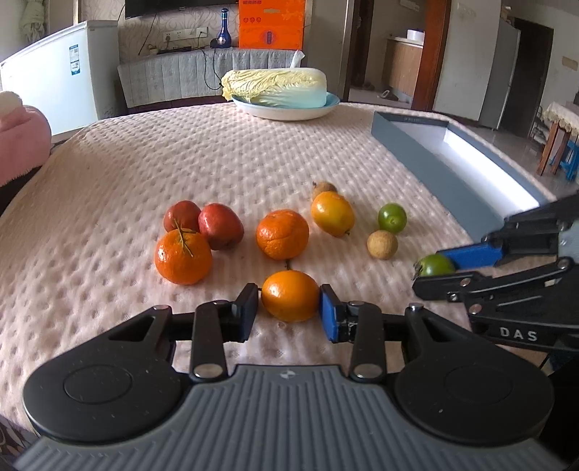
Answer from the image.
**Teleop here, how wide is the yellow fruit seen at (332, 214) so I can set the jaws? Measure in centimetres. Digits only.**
3.9

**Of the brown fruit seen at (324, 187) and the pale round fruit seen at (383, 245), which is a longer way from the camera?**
brown fruit

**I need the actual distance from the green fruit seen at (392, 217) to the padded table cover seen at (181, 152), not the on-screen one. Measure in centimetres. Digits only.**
27.5

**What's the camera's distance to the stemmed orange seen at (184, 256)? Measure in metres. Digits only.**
0.161

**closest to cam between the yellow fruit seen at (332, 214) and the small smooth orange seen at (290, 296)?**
small smooth orange

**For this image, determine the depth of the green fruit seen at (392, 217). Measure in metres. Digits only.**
0.220

